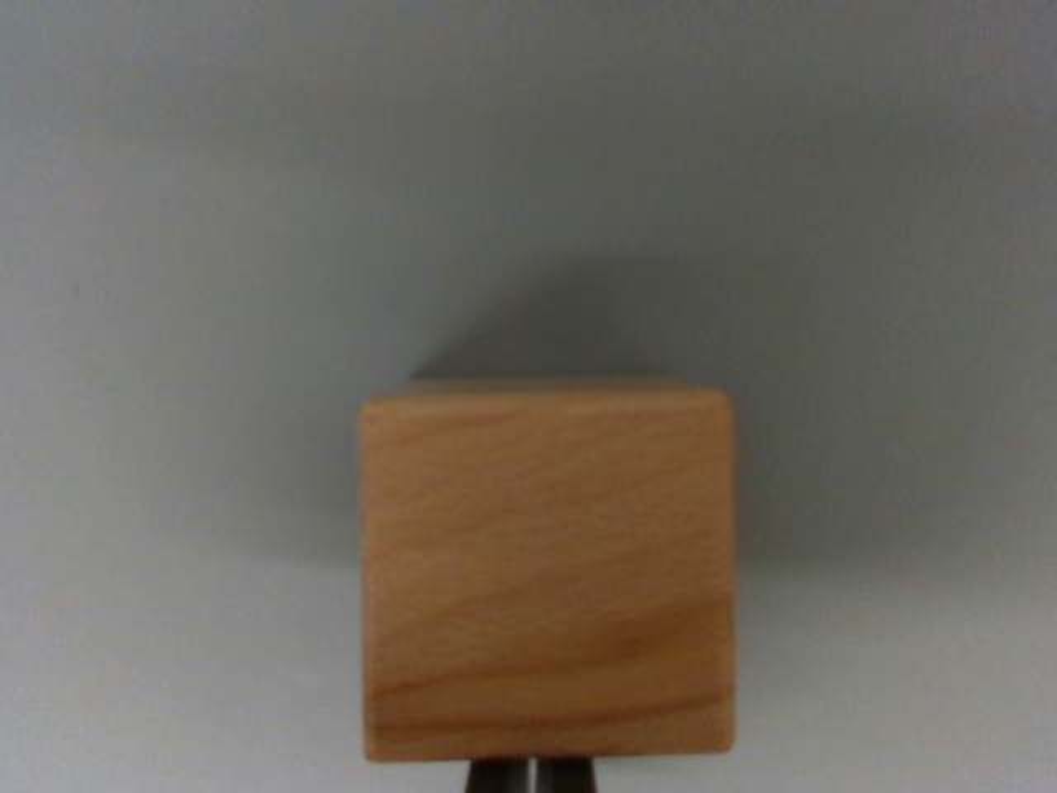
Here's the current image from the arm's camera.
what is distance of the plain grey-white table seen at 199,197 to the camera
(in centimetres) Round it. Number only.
16

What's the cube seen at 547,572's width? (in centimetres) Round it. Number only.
4

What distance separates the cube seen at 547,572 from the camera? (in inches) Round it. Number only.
5

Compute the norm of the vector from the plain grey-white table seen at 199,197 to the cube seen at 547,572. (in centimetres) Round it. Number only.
8

